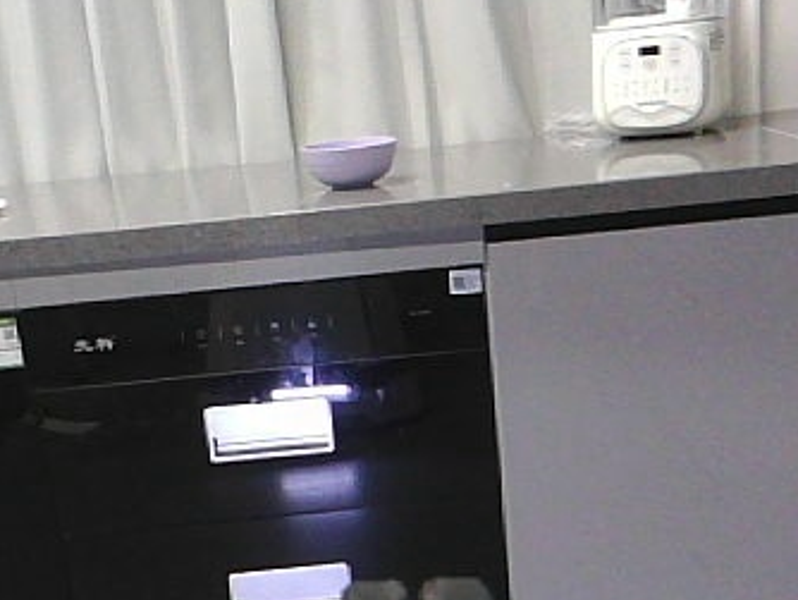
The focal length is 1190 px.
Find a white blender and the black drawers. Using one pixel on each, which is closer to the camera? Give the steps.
White blender: pixel (658, 15), depth ≈ 171.5 cm
Black drawers: pixel (275, 505), depth ≈ 151.0 cm
Compare the depths: 151.0 < 171.5
Closer to the camera: black drawers
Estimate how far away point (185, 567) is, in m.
1.538
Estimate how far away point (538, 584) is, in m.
1.543
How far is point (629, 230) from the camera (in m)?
1.404
